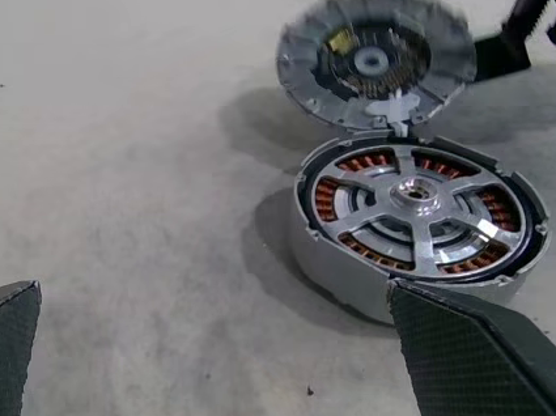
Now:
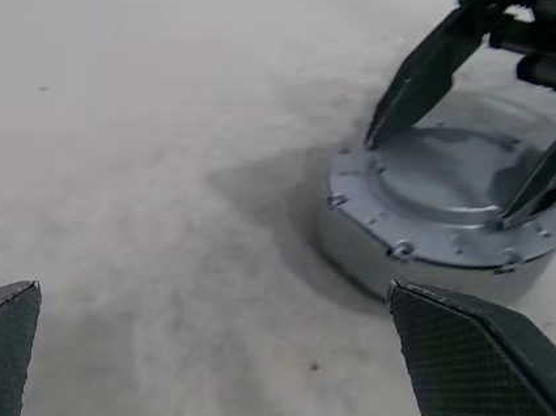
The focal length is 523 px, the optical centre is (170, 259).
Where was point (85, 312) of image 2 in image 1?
[58, 337]
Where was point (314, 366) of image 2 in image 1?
[309, 391]
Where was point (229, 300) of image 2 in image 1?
[215, 319]
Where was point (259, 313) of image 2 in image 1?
[248, 333]
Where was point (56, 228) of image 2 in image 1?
[22, 242]
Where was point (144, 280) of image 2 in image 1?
[121, 300]
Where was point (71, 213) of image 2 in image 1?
[38, 226]
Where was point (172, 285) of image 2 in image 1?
[152, 305]
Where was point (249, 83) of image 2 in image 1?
[221, 80]
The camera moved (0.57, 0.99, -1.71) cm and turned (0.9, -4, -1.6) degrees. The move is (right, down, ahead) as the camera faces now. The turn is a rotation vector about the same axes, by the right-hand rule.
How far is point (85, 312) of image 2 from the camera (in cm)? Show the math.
In image 1: (58, 337)
Lens distortion: small
Without the rotation = (58, 337) rotated by (-0.9, 4, 1.6) degrees = (93, 342)
Shift in y = 342 - 312 = 30 px
Pixels from centre = 342 - 259 = 83 px
Depth = (focal length * move down - pixels from centre * move ahead) / shift = (523 * 0.99 - 83 * (-1.71)) / 30 = (517.77 - (-141.93)) / 30 = 659.7 / 30 = 22.0 cm
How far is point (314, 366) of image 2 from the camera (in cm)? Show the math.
In image 1: (309, 391)
Lens distortion: small
Without the rotation = (309, 391) rotated by (-0.9, 4, 1.6) degrees = (346, 407)
Shift in y = 407 - 366 = 41 px
Pixels from centre = 407 - 259 = 148 px
Depth = (focal length * move down - pixels from centre * move ahead) / shift = (523 * 0.99 - 148 * (-1.71)) / 41 = (517.77 - (-253.08)) / 41 = 770.85 / 41 = 18.8 cm
